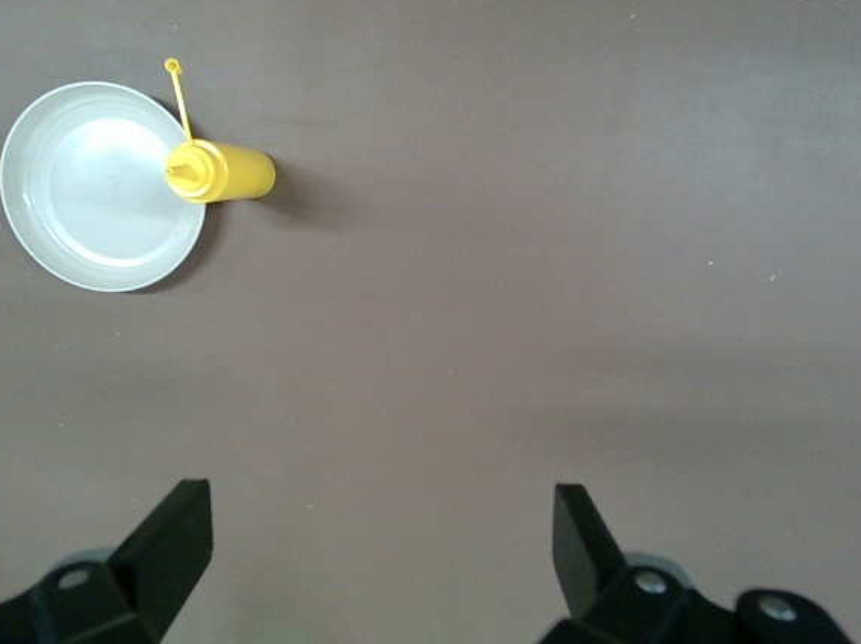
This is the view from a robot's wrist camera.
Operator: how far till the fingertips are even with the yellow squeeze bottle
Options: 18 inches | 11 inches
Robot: 11 inches
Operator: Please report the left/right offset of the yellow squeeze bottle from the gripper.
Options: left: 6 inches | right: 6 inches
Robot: left: 6 inches
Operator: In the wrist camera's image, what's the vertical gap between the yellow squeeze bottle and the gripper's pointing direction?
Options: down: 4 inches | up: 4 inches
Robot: up: 4 inches
